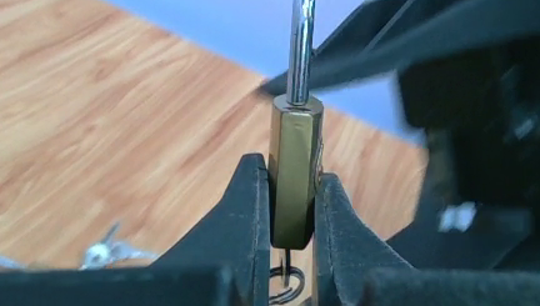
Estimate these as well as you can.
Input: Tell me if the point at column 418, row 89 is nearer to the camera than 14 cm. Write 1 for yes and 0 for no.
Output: 0
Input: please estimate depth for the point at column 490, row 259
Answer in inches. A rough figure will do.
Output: 8
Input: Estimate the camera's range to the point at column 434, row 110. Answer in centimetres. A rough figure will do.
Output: 22
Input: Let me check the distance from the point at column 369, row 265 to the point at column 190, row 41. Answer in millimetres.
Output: 763
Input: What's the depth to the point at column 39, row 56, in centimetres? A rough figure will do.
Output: 68
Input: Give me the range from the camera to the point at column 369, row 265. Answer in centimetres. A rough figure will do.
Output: 8
